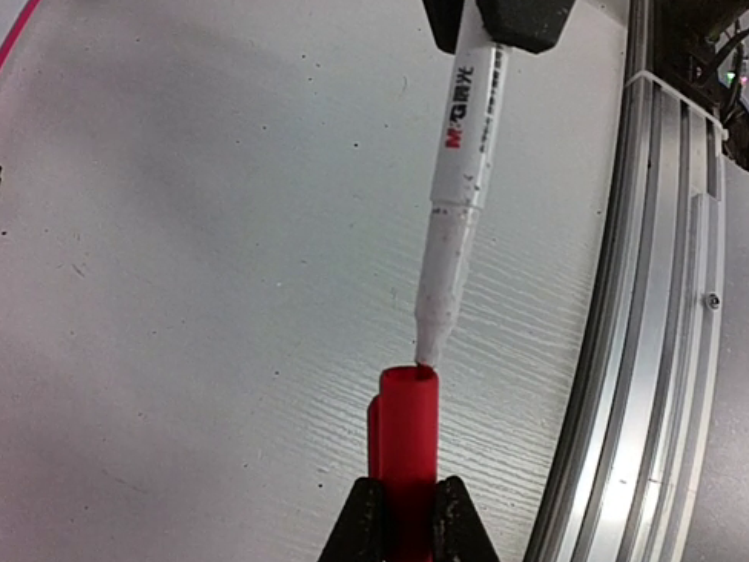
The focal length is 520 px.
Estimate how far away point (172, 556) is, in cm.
17.3
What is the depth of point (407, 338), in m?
0.24
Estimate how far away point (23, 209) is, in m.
0.20
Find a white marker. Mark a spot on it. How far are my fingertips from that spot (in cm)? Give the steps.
Where the fingertips would meet: at (415, 492), depth ≈ 9.4 cm
White marker: at (462, 169), depth ≈ 8.9 cm
Ahead = object depth - fingertip depth = 8.9 - 9.4 = -0.5 cm
Right of the fingertips ≈ 0.8 cm
Down from the fingertips ≈ -6.2 cm
Total distance = √(ahead² + right² + down²) = √((-0.5)² + 0.8² + (-6.2)²) = 6.3 cm
